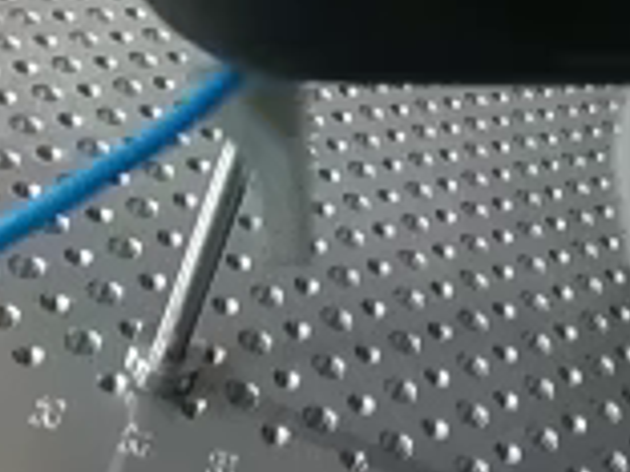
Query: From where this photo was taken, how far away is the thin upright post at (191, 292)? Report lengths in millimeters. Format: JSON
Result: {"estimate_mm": 280}
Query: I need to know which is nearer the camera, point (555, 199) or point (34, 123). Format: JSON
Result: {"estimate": "point (34, 123)"}
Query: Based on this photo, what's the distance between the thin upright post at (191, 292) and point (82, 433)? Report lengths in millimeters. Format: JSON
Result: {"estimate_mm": 38}
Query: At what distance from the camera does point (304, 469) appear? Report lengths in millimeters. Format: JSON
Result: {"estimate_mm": 287}
